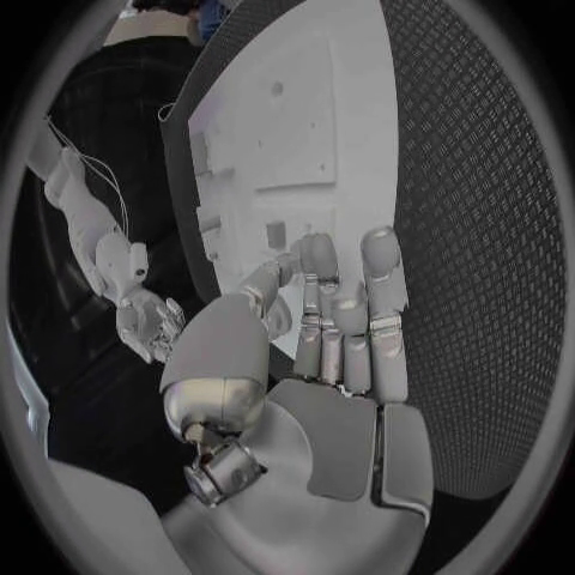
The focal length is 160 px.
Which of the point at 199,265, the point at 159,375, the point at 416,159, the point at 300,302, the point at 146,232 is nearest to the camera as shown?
the point at 416,159

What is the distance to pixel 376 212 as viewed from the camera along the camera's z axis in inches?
4.59

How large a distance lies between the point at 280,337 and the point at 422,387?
22.9 cm

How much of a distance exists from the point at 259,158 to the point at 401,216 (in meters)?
0.16

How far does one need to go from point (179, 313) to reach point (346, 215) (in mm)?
291

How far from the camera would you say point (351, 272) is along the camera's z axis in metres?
0.15

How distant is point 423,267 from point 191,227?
22.98 inches

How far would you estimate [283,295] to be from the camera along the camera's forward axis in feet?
0.77

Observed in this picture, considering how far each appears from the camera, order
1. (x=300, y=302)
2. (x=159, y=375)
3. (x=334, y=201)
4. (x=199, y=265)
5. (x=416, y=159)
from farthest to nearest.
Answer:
(x=159, y=375) → (x=199, y=265) → (x=300, y=302) → (x=334, y=201) → (x=416, y=159)

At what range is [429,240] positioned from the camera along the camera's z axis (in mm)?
97

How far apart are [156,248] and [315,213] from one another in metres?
1.40

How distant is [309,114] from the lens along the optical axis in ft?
0.36

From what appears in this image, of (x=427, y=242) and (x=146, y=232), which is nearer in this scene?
(x=427, y=242)

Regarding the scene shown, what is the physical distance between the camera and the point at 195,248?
1.627 ft

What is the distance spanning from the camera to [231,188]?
0.23 meters

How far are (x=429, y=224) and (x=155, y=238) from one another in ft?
5.01

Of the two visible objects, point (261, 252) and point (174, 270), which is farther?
point (174, 270)

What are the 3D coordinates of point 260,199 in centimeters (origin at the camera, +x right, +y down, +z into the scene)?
(-3.7, -9.1, 19.5)

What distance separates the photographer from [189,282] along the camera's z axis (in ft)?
4.09

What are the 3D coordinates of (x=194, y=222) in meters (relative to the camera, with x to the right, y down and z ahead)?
(-0.287, -0.158, 0.425)

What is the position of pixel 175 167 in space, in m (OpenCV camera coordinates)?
(-0.394, -0.334, 0.416)

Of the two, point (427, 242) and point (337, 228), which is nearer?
point (427, 242)

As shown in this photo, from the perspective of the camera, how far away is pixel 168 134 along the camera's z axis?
1.265ft
